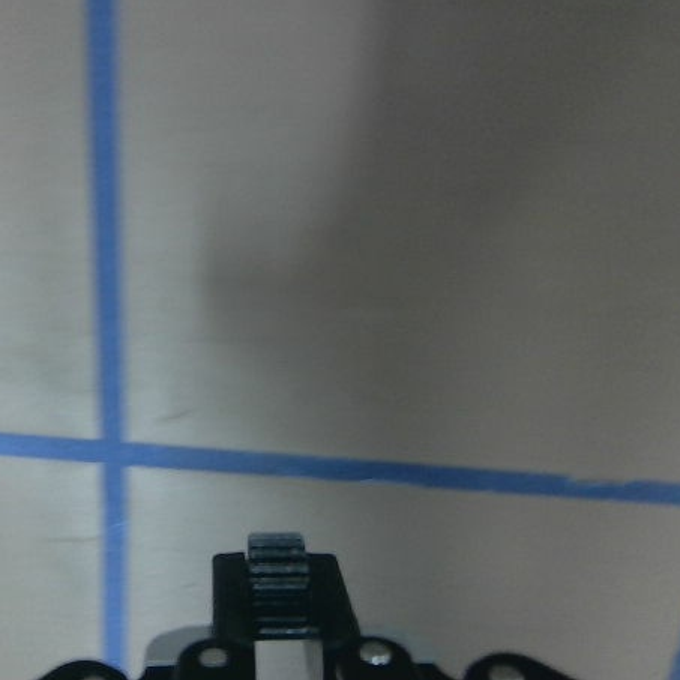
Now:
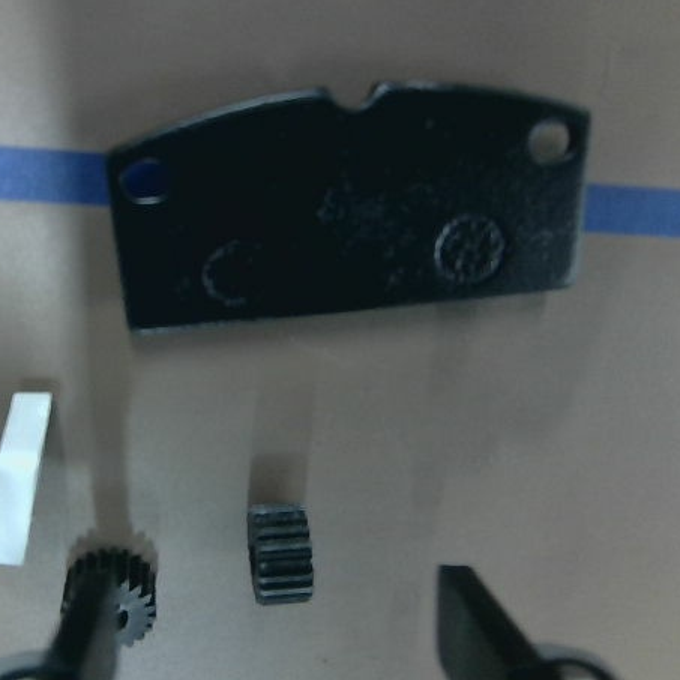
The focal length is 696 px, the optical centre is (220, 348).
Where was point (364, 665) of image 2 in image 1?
out of view
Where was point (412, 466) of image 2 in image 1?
out of view
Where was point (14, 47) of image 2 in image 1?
out of view
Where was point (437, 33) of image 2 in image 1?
out of view
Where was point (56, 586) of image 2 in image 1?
out of view
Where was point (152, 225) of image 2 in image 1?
out of view
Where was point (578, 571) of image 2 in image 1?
out of view
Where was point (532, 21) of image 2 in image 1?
out of view
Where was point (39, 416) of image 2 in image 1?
out of view
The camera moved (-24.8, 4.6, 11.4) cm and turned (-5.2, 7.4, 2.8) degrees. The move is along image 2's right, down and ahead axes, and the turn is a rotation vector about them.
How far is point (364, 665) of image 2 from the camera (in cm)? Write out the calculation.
Same point in image 1: out of view, so can't triangulate
Estimated depth ≈ 18.4 cm
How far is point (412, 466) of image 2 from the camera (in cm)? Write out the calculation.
Same point in image 1: out of view, so can't triangulate
Estimated depth ≈ 16.2 cm
